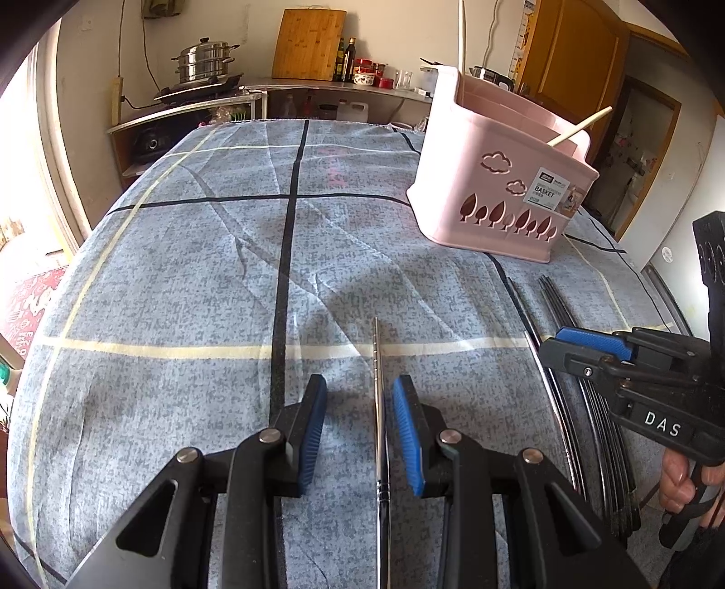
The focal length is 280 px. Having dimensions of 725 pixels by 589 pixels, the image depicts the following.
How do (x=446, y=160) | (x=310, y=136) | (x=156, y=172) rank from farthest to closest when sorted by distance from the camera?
(x=310, y=136)
(x=156, y=172)
(x=446, y=160)

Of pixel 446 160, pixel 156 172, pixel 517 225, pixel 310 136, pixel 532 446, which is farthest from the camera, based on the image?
pixel 310 136

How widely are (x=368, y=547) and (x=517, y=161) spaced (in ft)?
0.794

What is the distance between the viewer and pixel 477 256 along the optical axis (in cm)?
20.9

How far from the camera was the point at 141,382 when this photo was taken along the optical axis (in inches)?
4.25

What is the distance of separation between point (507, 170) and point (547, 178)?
38 millimetres

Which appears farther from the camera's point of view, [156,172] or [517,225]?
[156,172]

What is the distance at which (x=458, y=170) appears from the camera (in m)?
0.171

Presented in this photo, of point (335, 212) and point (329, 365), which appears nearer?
point (329, 365)

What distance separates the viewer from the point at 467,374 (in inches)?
5.48

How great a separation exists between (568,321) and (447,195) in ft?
0.458

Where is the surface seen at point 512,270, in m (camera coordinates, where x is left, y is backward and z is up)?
(-0.128, -0.205, 0.034)

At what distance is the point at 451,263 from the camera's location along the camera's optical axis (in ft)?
0.633

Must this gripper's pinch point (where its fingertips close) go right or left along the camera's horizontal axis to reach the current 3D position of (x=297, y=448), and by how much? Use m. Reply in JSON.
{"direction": "left", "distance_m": 0.018}

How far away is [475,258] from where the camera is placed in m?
0.206

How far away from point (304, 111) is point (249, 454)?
1.491m

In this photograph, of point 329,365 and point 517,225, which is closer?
point 329,365

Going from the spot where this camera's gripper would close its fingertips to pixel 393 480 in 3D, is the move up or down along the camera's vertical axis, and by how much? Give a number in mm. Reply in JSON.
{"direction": "down", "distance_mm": 37}

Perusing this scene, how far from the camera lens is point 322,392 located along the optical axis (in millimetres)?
112

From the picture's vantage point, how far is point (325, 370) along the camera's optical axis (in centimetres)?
13.0

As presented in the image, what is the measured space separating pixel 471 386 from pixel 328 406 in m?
0.074

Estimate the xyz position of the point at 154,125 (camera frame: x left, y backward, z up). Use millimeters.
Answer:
(929, -792, 847)

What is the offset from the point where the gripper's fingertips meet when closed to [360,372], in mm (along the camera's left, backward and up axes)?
(-1, -1, 6)

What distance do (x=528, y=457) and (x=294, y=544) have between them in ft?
0.295

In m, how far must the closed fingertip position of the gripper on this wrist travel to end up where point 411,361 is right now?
0.031

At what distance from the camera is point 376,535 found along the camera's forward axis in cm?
8.5

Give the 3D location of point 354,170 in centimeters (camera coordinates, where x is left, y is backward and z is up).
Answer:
(0.4, -26.9, 15.0)
